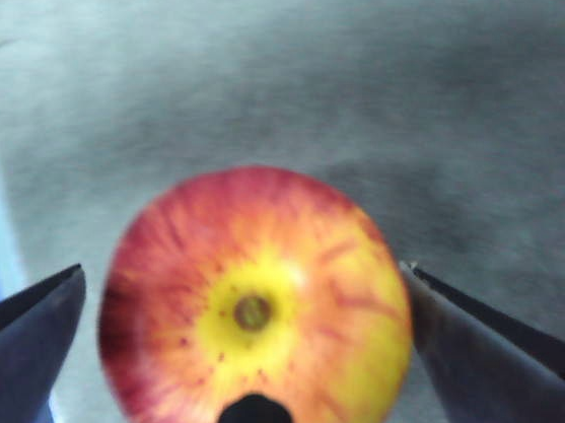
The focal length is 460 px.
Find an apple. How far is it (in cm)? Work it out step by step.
Pixel: (255, 283)
Edges: (102, 299), (408, 299)
Size in the image = 408 - 102 = 306 px
Real size ~ 6.6 cm
Depth = focal length * real size / size in the image = 460 * 6.6 / 306 = 9.9 cm
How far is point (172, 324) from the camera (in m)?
0.095
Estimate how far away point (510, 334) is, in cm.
9.2
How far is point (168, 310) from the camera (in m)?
0.096
